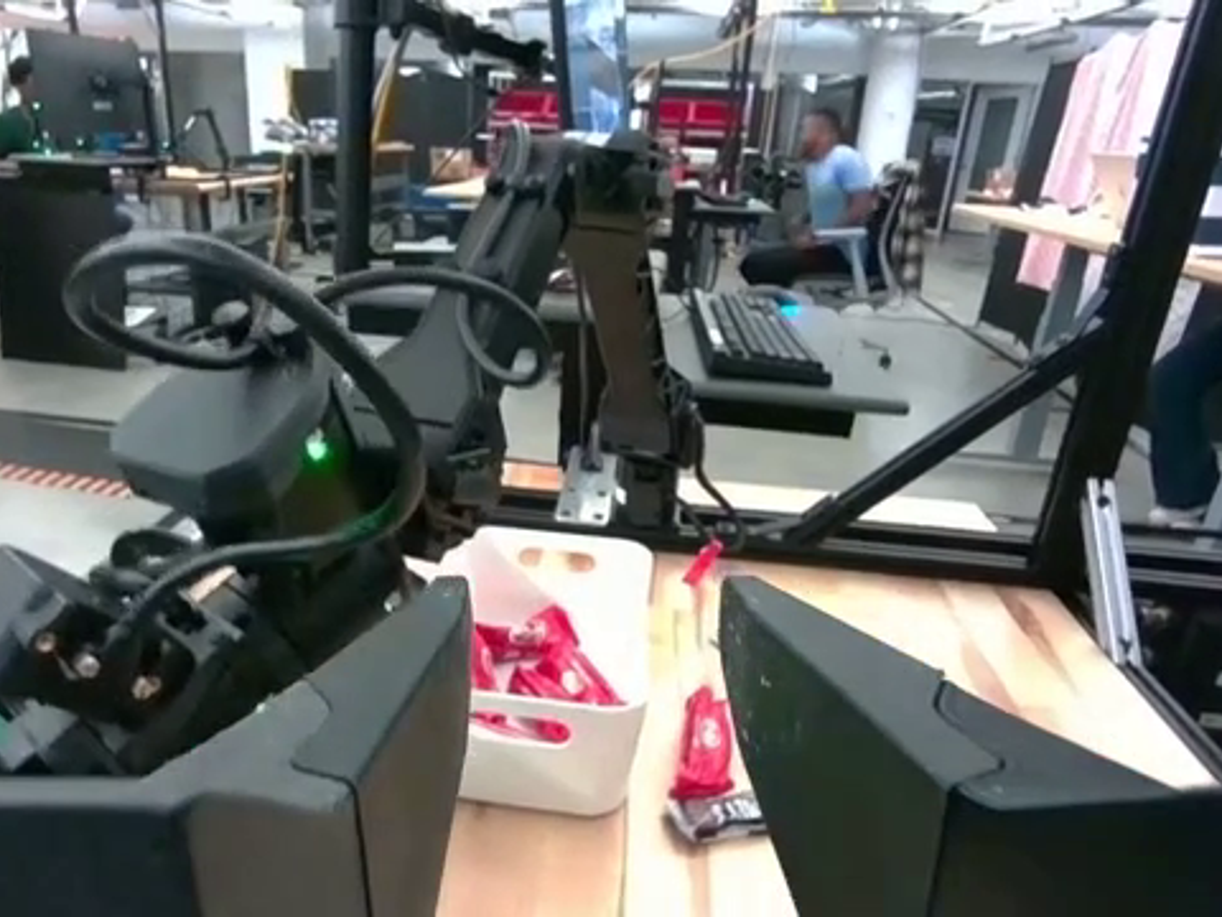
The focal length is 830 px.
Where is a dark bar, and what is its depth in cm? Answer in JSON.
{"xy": [1103, 408], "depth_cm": 65.3}
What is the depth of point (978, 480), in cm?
289.0
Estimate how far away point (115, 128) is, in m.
4.089
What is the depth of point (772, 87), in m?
4.069
